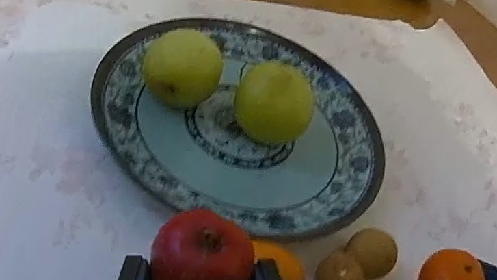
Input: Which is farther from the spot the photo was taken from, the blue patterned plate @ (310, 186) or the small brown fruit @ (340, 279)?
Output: The blue patterned plate
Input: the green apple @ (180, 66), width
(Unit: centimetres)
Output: 4.4cm
